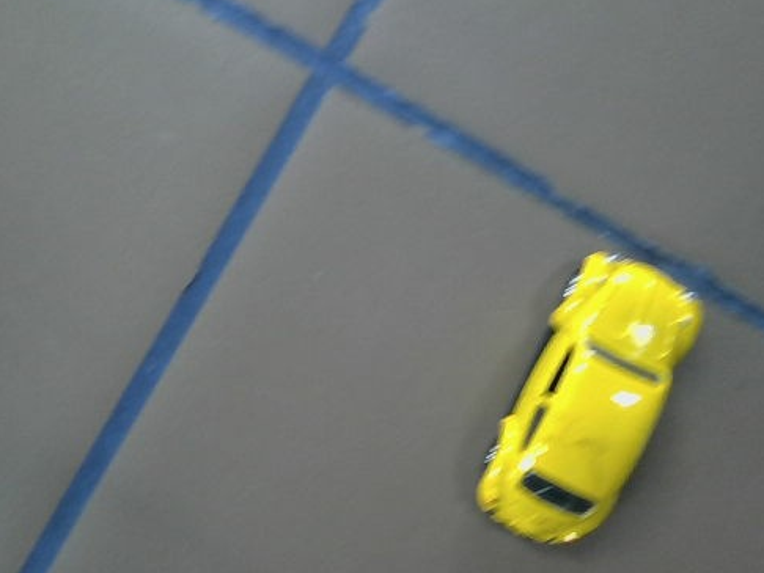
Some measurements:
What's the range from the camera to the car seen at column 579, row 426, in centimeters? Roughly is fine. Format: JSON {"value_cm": 28}
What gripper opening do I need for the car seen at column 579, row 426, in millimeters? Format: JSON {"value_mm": 50}
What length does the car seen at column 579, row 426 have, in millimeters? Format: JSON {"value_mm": 119}
